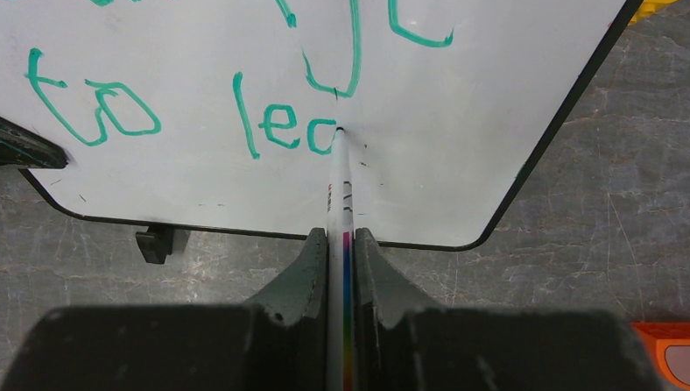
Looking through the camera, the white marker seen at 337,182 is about 15.6 centimeters away.
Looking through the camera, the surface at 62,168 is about 21.7 centimeters away.
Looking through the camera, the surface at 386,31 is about 14.5 centimeters away.
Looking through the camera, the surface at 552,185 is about 29.1 centimeters away.
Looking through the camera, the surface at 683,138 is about 29.1 centimeters away.
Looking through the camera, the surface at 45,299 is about 29.0 centimeters away.
